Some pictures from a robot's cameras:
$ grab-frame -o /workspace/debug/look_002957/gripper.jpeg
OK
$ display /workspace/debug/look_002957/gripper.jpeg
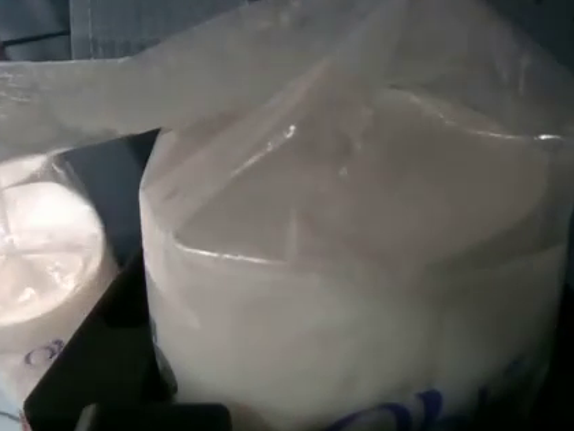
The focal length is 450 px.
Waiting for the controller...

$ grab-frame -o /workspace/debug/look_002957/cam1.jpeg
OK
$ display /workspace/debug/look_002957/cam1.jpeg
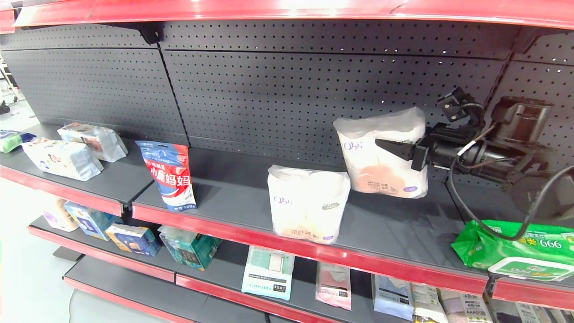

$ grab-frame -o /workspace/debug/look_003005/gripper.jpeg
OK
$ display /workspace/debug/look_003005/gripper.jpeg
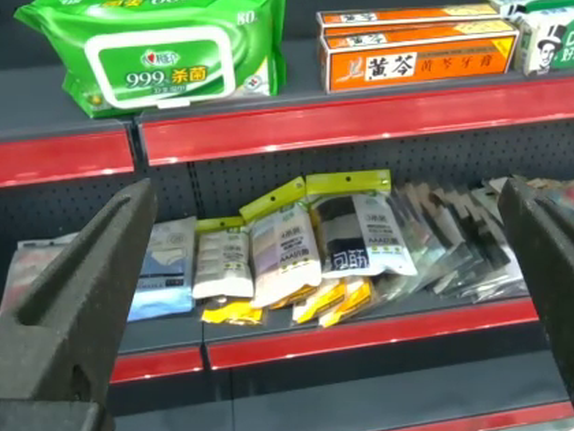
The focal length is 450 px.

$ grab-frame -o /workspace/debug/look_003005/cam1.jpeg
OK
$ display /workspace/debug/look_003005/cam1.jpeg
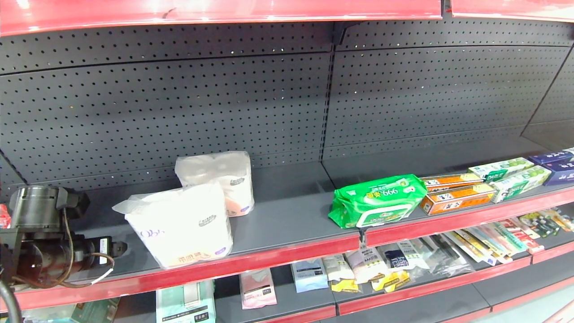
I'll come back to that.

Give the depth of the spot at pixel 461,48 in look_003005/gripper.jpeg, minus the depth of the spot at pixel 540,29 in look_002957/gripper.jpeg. 168 mm
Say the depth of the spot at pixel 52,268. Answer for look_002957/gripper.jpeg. 197 mm
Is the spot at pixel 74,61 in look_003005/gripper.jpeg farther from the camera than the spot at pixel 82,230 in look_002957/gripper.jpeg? yes
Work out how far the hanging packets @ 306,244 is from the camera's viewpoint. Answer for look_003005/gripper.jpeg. 731 mm
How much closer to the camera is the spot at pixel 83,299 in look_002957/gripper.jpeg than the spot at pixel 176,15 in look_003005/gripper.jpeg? 159 mm
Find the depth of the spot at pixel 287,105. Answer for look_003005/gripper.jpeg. 423 mm
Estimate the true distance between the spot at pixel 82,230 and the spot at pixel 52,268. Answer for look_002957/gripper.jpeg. 23 mm
